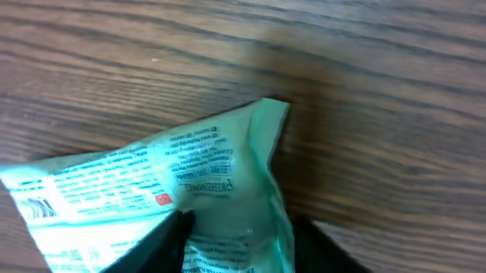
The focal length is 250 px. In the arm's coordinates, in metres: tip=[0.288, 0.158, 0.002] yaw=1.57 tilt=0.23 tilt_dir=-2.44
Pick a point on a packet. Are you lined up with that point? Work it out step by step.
Packet: pixel (152, 178)
Spot straight below the gripper: (240, 225)
Offset right in the picture ≈ -0.035 m
Offset up in the picture ≈ 0.017 m
Picture right, in the arm's axes = (cos(yaw), sin(yaw)) = (cos(1.57), sin(1.57)) = (0.001, 1.000)
Picture up, in the arm's axes = (-sin(yaw), cos(yaw)) = (-1.000, 0.001)
Move = offset right · picture right + offset up · picture up = -0.035 · (0.001, 1.000) + 0.017 · (-1.000, 0.001) = (-0.017, -0.035) m
New position = tip + move = (0.288, 0.158) + (-0.017, -0.035) = (0.271, 0.123) m
Distance to move = √((-0.017)² + (-0.035)²) = 0.039 m
Lined up (within 0.02 m)? 0.039 ≥ 0.02, so no
